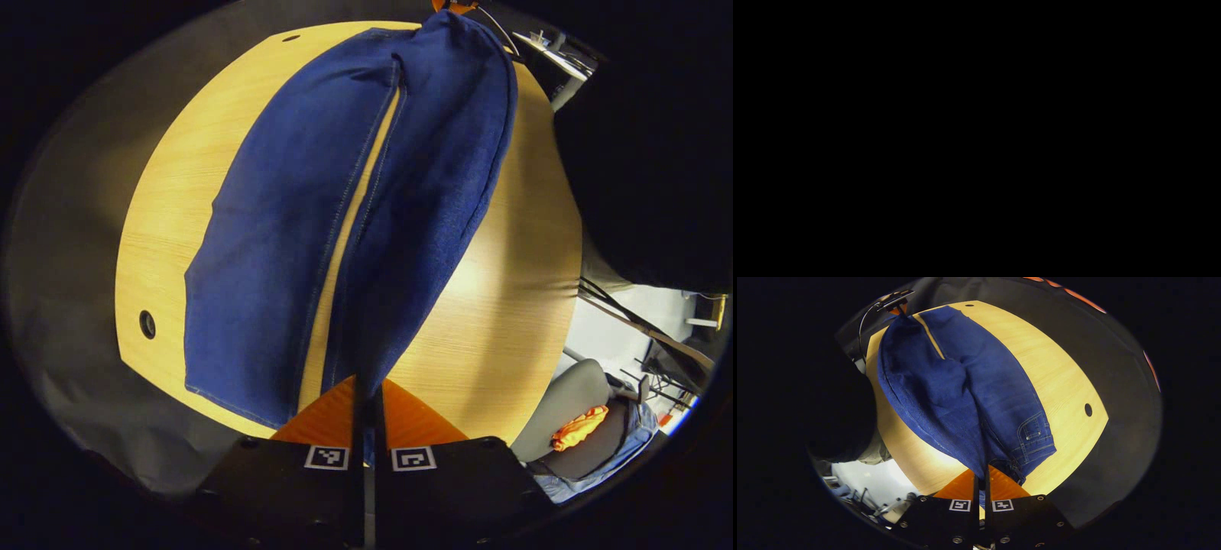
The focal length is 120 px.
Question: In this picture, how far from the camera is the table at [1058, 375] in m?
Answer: 0.295 m

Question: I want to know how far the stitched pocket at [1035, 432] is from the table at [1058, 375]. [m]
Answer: 0.227 m

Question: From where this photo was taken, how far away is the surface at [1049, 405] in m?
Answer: 0.277 m

